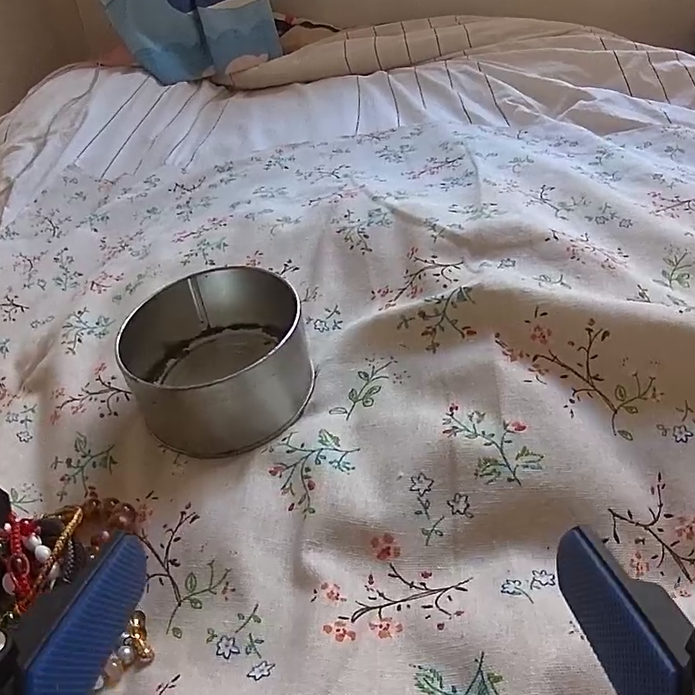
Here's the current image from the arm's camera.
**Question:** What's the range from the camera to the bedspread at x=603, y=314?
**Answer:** That's 215 millimetres.

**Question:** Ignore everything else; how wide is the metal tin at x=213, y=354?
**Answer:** My estimate is 88 millimetres.

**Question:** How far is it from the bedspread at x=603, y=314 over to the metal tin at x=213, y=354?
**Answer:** It comes to 217 millimetres.

